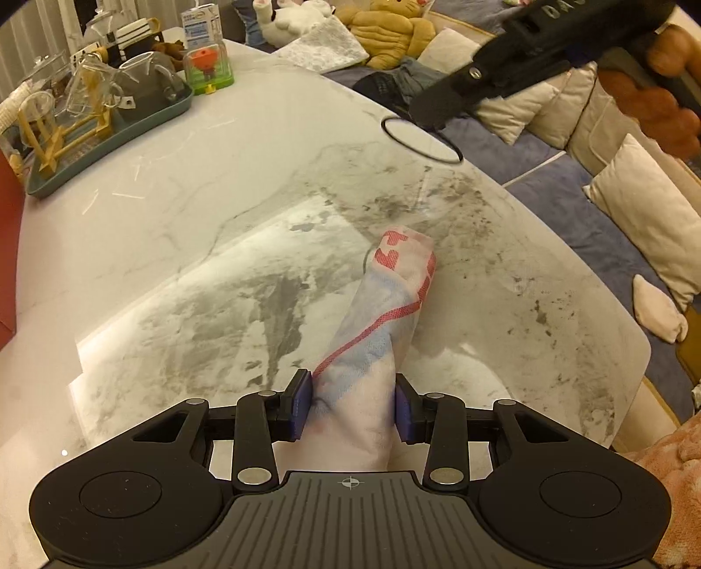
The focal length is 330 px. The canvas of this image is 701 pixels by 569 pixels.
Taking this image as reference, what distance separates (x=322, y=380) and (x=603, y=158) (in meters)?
1.145

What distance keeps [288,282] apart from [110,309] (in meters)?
0.129

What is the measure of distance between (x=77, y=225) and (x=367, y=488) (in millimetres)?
323

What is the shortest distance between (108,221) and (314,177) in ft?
0.606

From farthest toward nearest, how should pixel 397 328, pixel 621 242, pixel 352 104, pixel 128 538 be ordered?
pixel 621 242 → pixel 352 104 → pixel 397 328 → pixel 128 538

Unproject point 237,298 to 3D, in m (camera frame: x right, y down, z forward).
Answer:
(-0.068, -0.004, 0.190)

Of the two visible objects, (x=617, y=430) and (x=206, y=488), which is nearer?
(x=206, y=488)

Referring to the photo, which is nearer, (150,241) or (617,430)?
(617,430)

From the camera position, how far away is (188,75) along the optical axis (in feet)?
1.030

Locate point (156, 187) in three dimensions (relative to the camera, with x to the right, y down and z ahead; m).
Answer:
(-0.171, -0.103, 0.240)

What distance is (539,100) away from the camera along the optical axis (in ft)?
2.462

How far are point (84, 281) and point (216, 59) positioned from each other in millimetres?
331

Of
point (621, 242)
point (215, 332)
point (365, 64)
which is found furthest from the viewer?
point (365, 64)

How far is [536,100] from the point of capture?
0.752 metres

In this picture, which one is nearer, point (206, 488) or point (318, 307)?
point (206, 488)

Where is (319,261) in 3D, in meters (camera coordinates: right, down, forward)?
(-0.019, -0.027, 0.205)

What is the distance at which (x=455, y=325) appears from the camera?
18.6 centimetres

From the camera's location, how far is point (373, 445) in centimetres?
11.9

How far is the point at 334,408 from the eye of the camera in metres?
0.125

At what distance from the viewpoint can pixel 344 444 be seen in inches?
4.74

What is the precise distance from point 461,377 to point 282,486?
0.133m

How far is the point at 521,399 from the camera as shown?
0.165 metres

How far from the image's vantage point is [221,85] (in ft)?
1.100
